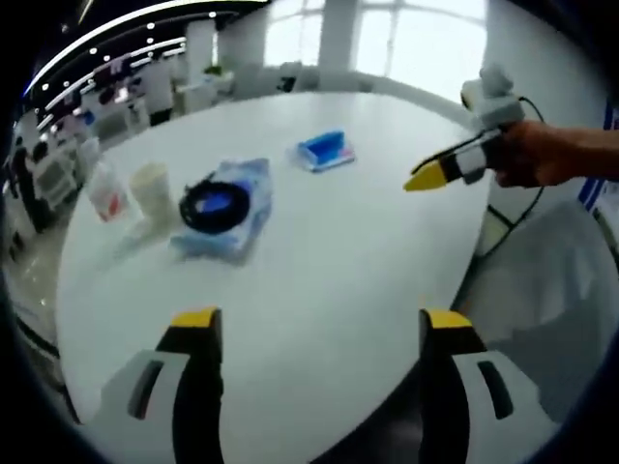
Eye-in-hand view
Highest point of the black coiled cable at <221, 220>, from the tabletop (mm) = 25
